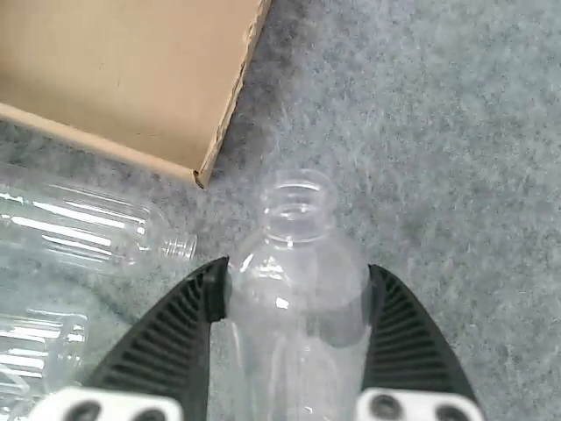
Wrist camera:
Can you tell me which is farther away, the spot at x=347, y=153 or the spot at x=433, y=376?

The spot at x=347, y=153

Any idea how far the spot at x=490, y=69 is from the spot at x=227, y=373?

23.8 centimeters

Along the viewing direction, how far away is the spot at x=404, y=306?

11.0 centimeters

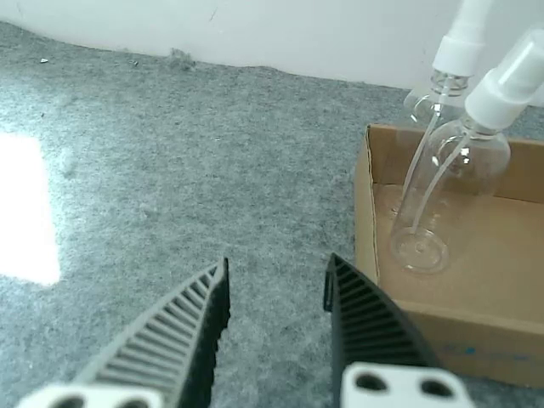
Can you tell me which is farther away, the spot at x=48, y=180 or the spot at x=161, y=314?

The spot at x=48, y=180

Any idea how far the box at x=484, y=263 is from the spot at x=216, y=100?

28.4 centimeters

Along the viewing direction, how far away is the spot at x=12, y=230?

26.5 centimeters

